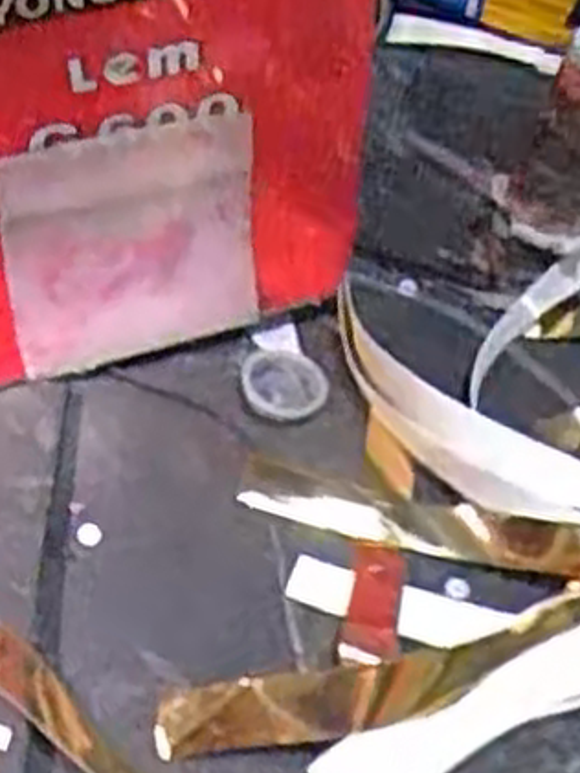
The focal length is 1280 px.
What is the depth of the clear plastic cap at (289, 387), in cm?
70.1
